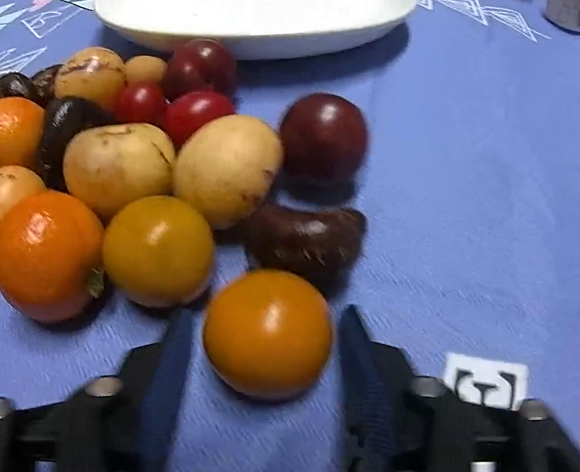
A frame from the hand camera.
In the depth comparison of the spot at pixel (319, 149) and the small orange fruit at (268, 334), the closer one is the small orange fruit at (268, 334).
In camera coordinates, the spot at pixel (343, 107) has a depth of 14.0 centimeters.
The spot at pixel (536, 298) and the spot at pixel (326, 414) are 10.3 centimeters apart.
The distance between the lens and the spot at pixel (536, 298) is 13.6 centimeters.
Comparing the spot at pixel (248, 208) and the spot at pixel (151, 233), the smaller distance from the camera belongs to the spot at pixel (151, 233).
